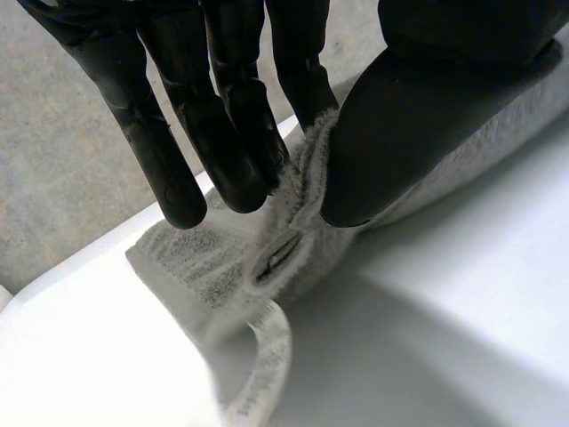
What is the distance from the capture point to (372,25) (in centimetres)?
75.7

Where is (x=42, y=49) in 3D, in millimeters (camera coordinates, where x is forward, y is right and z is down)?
(554, -390, -268)

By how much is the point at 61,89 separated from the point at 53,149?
4.00 inches

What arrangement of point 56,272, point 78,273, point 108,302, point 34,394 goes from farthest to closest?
1. point 56,272
2. point 78,273
3. point 108,302
4. point 34,394

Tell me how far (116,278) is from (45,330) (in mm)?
77

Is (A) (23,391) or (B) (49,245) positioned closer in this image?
(A) (23,391)

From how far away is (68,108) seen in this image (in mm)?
584

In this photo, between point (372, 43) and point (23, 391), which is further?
point (372, 43)

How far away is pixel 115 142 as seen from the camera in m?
0.62

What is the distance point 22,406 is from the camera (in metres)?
0.23

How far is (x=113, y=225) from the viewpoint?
0.65 metres

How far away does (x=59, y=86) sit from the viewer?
573 mm

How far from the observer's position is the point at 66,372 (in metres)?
0.24

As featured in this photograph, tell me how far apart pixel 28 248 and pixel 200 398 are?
61.1 centimetres

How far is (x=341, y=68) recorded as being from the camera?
29.60 inches

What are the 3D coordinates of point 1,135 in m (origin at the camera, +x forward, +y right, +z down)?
(0.558, -0.458, -0.131)

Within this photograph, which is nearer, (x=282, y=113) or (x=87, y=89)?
(x=87, y=89)

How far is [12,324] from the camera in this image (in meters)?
0.43

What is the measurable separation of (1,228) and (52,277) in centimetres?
14.3

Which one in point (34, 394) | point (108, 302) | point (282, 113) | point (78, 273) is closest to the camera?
point (34, 394)

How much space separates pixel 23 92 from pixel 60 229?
0.23m

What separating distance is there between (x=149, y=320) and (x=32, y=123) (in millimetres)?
513

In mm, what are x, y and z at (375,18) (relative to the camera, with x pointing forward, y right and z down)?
(757, 197, -434)
